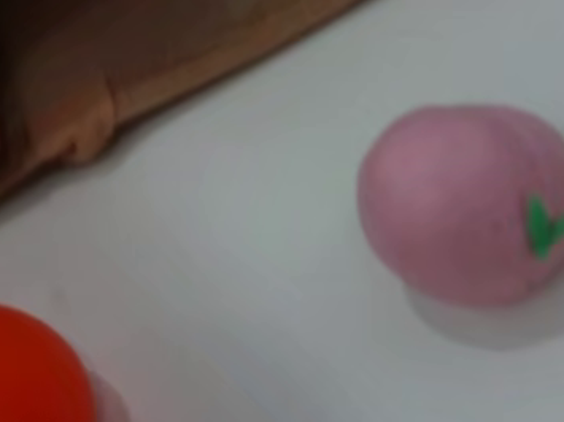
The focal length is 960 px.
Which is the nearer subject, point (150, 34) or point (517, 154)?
point (517, 154)

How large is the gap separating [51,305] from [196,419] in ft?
0.255

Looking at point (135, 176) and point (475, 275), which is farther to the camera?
point (135, 176)

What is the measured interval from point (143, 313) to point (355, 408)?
3.36 inches

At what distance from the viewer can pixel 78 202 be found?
0.361m

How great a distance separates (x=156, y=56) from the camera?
1.257 ft

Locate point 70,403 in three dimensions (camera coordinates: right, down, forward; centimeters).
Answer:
(-6.1, 5.6, 28.0)

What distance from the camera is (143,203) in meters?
0.349

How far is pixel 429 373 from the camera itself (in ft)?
0.898

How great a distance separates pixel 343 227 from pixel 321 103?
0.175 feet

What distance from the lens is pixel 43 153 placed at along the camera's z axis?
0.373 metres

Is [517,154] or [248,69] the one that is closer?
[517,154]

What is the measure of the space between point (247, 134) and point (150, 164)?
0.039 m

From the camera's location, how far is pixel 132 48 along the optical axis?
1.282ft

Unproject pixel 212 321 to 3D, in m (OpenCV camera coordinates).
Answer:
(-0.023, 0.036, 0.312)

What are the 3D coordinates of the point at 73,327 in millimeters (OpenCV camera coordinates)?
(-71, 40, 332)

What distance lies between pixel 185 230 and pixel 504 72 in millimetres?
121

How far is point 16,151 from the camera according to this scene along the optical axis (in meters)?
0.380

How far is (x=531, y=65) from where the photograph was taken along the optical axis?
1.036 feet

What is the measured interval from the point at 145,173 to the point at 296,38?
76mm

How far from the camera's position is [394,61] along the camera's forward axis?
0.339m
